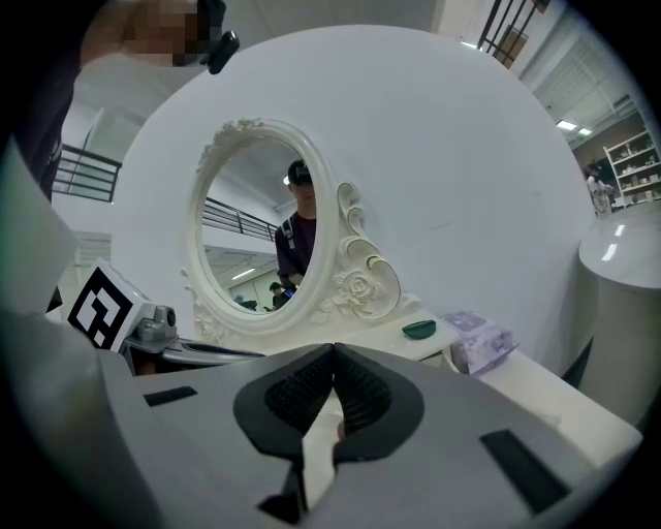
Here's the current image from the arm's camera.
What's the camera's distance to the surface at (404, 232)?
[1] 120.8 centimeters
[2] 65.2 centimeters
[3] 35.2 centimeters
3

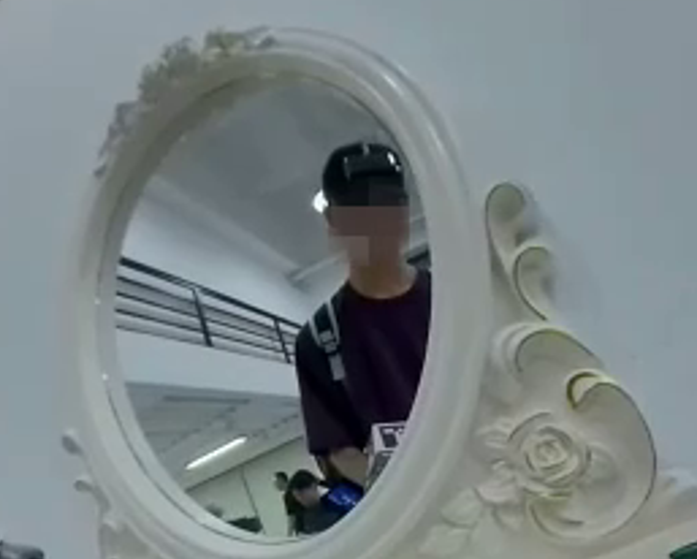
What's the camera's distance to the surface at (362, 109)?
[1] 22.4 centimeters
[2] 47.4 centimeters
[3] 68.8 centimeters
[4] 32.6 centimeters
2

